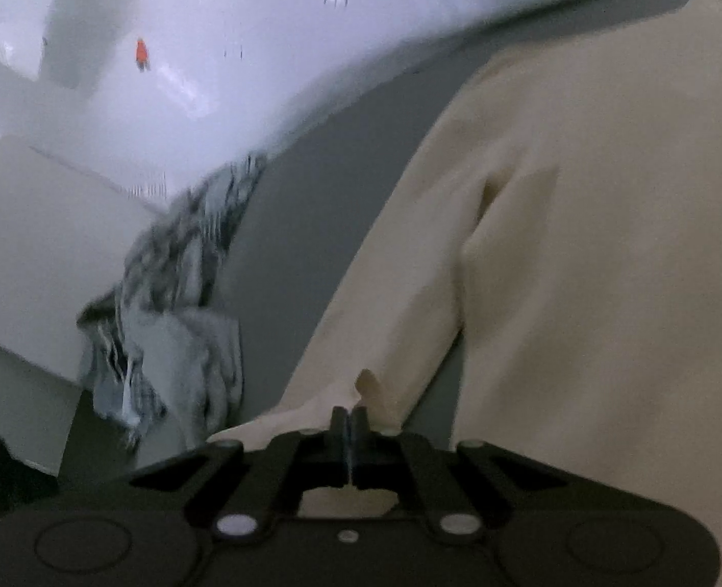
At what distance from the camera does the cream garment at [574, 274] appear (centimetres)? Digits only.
17.0
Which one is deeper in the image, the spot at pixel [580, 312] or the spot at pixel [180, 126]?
spot at pixel [180, 126]
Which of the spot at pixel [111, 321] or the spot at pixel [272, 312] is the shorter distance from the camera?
spot at pixel [272, 312]
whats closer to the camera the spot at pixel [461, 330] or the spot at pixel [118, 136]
spot at pixel [461, 330]
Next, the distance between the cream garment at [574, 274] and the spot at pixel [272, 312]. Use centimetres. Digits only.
28.9
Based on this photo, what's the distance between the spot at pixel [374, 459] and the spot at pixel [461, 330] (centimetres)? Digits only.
13.7
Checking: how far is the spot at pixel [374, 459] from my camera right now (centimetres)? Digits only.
9.0
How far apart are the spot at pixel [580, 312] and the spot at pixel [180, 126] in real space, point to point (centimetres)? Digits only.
75.9
